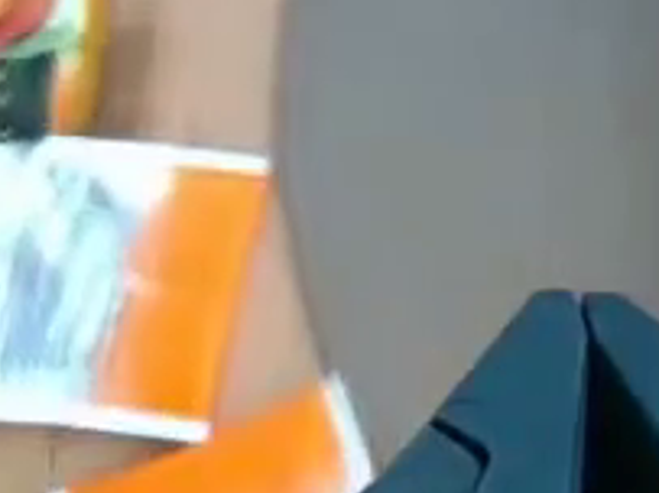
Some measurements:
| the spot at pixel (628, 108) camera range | 235 mm |
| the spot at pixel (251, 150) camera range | 253 mm |
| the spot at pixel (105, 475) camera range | 233 mm |
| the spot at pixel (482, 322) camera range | 225 mm |
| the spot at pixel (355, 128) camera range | 248 mm |
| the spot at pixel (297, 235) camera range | 242 mm |
